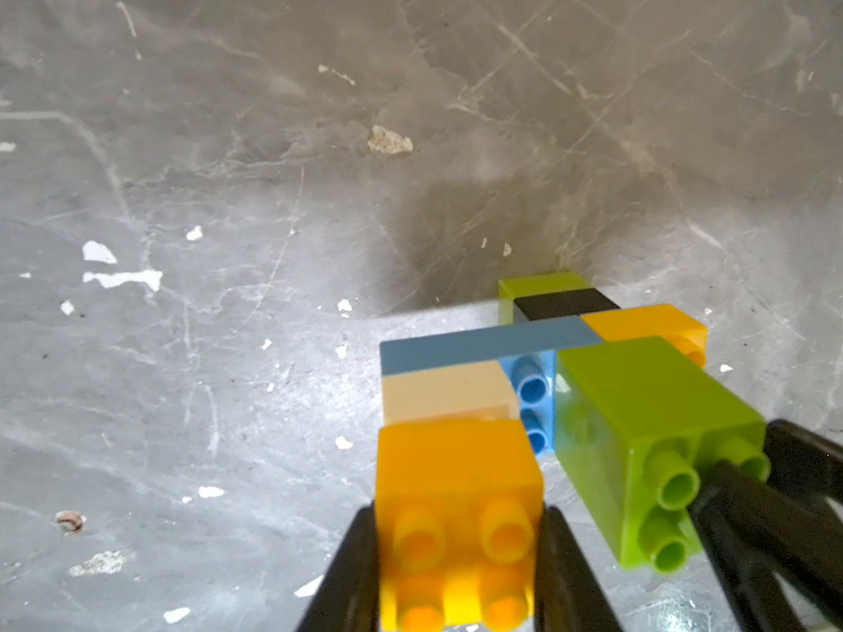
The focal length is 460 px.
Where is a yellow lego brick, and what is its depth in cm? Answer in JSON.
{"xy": [456, 470], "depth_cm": 9.2}
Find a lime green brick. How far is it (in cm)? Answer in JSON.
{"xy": [650, 420], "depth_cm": 10.1}
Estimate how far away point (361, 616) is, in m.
0.074
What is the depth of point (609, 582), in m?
0.242
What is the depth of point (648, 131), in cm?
17.6
